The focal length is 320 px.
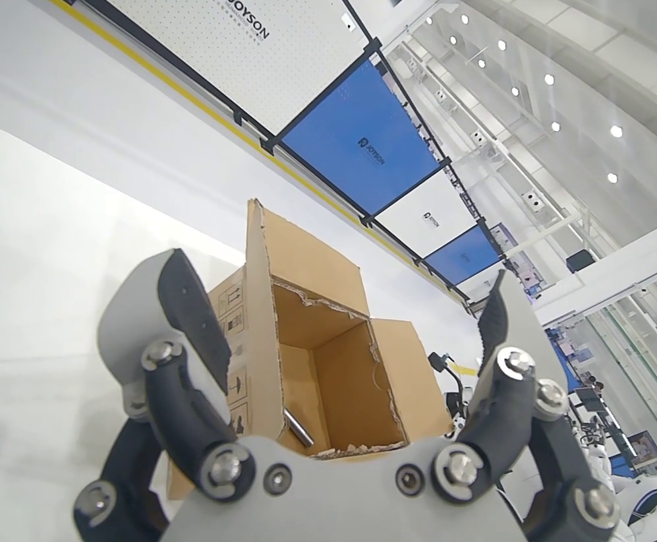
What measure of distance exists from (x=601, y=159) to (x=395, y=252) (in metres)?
4.70

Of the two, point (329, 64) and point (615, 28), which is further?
point (615, 28)

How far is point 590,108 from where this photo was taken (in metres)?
4.91

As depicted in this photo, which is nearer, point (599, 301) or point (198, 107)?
point (198, 107)

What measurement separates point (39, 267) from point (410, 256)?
4102 millimetres

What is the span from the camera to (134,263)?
48.2 centimetres

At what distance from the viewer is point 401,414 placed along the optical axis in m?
0.54

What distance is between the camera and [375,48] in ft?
6.84

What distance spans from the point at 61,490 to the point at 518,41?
25.829 feet

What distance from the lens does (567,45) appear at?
4.68m

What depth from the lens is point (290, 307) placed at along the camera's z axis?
52.9cm

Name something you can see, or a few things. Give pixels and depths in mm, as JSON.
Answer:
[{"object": "rod", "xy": [298, 428], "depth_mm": 534}, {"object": "box", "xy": [312, 267], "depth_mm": 548}]

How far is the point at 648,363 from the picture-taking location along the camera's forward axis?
540.8 cm

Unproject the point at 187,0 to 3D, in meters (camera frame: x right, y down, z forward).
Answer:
(-0.820, -1.553, 1.705)

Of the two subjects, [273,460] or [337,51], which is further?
[337,51]

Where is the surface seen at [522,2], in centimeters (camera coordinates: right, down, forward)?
(339.0, -473.7, 489.9)

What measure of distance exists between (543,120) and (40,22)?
7480mm

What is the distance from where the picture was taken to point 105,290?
1.407 ft
